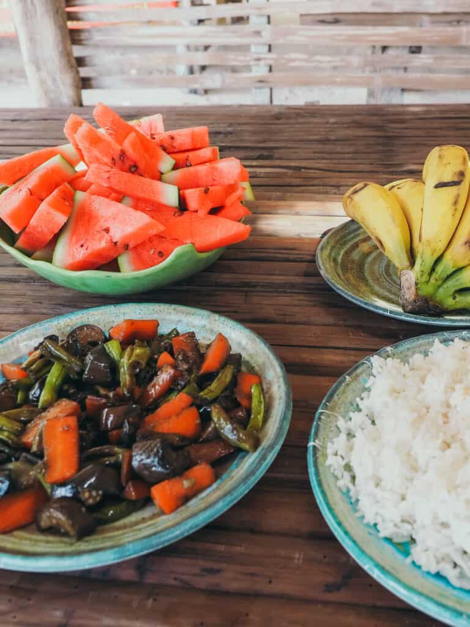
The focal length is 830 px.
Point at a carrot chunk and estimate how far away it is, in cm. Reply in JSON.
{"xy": [61, 448], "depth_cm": 61.3}
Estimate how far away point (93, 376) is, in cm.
69.1
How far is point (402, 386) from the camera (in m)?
0.646
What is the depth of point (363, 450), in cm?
60.1
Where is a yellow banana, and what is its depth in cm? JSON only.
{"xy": [380, 220], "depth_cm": 83.4}
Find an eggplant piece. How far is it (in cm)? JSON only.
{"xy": [65, 518], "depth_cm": 56.9}
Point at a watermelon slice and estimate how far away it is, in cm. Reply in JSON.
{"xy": [100, 232], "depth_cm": 82.1}
